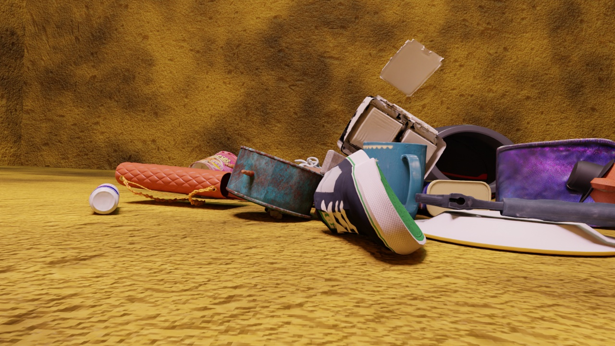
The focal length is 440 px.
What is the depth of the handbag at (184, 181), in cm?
68.8
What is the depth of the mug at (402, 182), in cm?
58.1
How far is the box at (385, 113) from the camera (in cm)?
68.3
